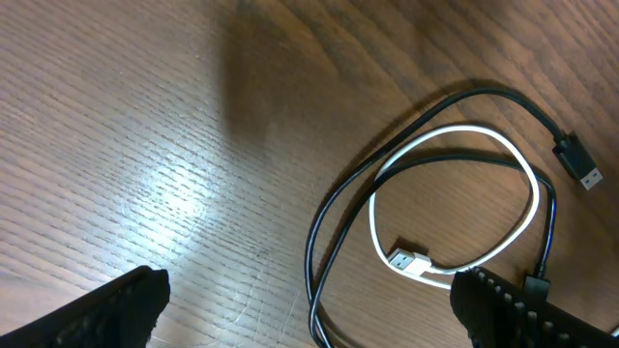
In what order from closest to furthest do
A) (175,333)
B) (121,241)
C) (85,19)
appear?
(85,19), (121,241), (175,333)

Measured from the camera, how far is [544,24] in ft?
0.567

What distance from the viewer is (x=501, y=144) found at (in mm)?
191

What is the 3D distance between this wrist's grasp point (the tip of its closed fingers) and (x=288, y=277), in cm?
10.8

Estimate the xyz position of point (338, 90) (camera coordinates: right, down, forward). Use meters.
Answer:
(0.015, -0.045, 0.168)

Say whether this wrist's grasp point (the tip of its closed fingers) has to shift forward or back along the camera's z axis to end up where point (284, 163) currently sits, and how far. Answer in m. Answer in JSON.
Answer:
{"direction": "forward", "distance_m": 0.080}

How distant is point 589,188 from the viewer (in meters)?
0.209

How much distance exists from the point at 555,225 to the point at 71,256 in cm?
30.7

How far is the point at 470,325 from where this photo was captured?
0.094 metres

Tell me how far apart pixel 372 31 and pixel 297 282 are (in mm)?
153

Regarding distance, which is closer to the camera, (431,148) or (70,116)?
(70,116)

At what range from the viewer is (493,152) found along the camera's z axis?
0.192 metres

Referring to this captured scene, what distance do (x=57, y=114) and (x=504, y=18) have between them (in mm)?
236

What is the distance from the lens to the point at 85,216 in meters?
0.168

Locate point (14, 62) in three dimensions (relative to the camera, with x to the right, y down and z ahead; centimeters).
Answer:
(-13.7, -5.2, 14.3)

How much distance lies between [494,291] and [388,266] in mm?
129

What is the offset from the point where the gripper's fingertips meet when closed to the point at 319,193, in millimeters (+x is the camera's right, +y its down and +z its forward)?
(6, -22, 88)

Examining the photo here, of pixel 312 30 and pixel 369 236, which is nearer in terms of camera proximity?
pixel 312 30

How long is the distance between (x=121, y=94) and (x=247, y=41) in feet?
0.220

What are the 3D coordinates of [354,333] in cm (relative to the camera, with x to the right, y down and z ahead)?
(3.0, 11.1, 21.8)

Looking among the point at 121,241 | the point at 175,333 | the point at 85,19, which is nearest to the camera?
the point at 85,19

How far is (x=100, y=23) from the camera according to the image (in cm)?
14.3

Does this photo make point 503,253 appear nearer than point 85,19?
No

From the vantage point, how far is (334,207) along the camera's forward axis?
188 millimetres

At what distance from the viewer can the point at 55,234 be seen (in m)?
0.169

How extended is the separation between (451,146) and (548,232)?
10.2cm

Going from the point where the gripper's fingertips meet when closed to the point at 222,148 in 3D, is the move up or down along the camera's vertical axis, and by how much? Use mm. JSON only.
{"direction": "up", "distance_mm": 48}
